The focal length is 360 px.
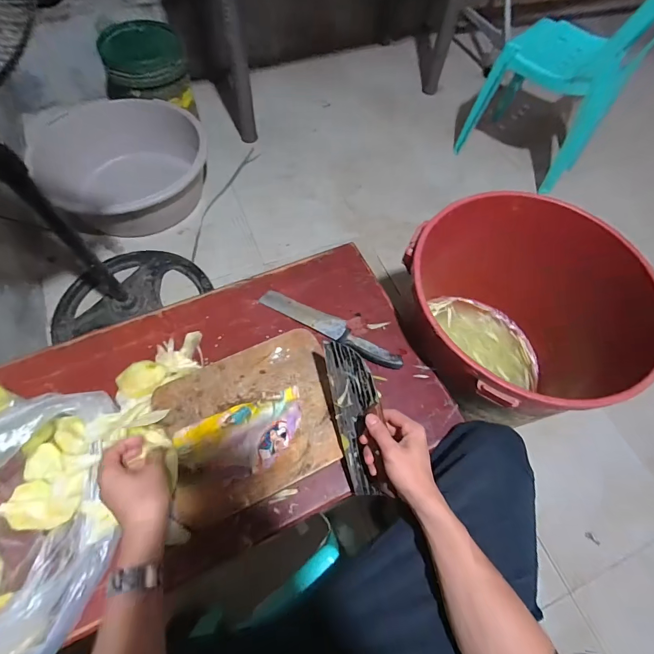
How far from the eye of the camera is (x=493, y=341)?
0.99 metres

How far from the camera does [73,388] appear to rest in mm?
618

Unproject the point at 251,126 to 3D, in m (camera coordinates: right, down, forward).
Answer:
(-0.311, -0.824, 1.485)

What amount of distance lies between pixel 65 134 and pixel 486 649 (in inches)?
69.20

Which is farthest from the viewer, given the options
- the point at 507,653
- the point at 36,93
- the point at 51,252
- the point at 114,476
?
the point at 36,93

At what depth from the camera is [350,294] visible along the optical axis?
0.72 m

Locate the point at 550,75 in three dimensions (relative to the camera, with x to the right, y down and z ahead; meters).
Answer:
(0.827, -0.927, 1.314)

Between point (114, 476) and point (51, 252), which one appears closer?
point (114, 476)

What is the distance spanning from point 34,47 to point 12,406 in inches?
67.41

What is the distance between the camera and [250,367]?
619mm

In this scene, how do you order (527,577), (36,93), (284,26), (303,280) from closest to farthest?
1. (527,577)
2. (303,280)
3. (36,93)
4. (284,26)

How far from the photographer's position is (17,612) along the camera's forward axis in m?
0.41

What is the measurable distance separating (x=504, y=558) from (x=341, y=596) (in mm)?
225

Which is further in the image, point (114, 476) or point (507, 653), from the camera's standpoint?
point (114, 476)

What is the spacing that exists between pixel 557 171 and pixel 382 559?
1.54 m

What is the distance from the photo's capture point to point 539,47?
1281 mm

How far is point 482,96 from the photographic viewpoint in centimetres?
136.3

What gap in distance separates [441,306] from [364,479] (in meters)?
0.63

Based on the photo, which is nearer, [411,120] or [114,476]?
[114,476]

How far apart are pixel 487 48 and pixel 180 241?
6.136 ft

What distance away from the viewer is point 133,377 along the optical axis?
2.008ft

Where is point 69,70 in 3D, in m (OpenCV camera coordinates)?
(-1.136, -1.131, 1.603)

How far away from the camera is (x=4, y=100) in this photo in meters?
1.45
